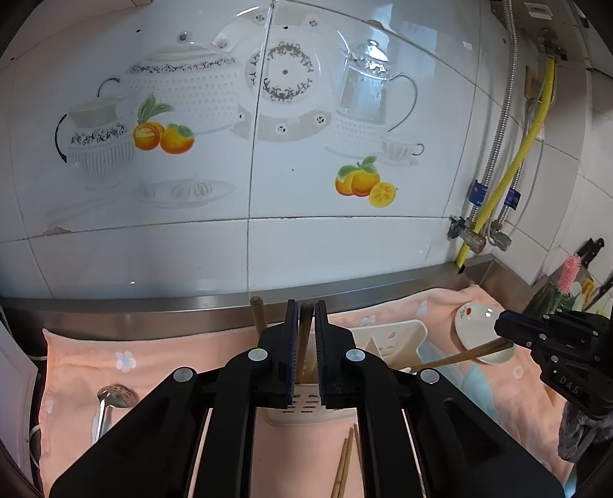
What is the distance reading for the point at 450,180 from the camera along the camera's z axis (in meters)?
0.342

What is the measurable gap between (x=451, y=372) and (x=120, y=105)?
0.619 metres

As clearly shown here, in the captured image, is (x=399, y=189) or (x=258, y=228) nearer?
(x=258, y=228)

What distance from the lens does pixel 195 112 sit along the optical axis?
184 mm

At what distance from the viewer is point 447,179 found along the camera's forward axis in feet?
1.107

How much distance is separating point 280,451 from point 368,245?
319 mm

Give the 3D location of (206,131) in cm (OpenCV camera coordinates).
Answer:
(-9.6, -11.2, 19.8)

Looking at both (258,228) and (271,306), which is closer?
(258,228)

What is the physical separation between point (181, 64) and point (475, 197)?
46.7 cm

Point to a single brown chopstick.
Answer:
(306, 338)

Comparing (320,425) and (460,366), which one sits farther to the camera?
(460,366)

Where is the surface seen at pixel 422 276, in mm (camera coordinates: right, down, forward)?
(219, 53, 419)

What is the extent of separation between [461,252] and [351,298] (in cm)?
29.9

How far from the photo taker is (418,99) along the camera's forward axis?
0.246 m

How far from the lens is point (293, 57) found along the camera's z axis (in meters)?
0.182

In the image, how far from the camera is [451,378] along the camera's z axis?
1.120 feet

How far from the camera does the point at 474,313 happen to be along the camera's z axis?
467 millimetres

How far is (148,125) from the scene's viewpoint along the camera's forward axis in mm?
172
